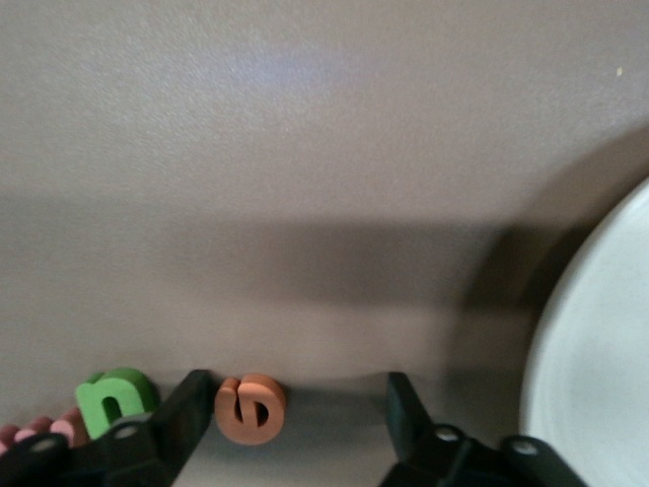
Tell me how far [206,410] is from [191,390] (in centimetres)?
2.0

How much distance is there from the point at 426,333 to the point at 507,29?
10.7 cm

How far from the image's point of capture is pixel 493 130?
5.22 inches

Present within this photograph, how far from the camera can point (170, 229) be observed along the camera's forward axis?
139 millimetres

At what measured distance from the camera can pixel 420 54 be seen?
129 mm

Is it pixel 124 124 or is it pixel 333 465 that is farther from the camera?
pixel 333 465

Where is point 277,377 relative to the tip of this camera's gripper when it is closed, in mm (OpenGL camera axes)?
(-8, 9, 15)

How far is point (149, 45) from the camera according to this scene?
0.423ft

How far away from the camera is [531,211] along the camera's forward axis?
13.6 centimetres

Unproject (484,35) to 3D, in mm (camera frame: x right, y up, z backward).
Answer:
(52, 69, -127)

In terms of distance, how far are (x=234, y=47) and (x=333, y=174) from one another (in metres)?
0.053

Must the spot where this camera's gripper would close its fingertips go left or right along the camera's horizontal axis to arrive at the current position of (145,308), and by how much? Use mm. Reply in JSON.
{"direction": "left", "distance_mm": 56}

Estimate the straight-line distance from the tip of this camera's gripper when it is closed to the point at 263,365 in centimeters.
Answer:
2.5

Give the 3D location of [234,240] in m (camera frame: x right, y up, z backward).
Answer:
(-0.033, 0.001, -0.140)

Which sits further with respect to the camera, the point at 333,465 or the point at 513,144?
the point at 333,465

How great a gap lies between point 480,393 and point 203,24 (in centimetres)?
16.3

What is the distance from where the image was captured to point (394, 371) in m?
0.148

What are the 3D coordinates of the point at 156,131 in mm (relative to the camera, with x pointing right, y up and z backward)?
(-58, 39, -134)

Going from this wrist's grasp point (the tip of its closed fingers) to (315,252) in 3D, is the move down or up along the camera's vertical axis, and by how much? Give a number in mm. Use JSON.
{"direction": "up", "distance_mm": 57}

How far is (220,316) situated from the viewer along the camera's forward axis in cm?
14.5

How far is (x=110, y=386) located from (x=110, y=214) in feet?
0.204

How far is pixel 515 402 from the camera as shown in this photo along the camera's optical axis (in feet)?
0.488

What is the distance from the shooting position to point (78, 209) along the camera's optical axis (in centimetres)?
13.8

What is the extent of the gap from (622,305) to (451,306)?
0.058 metres
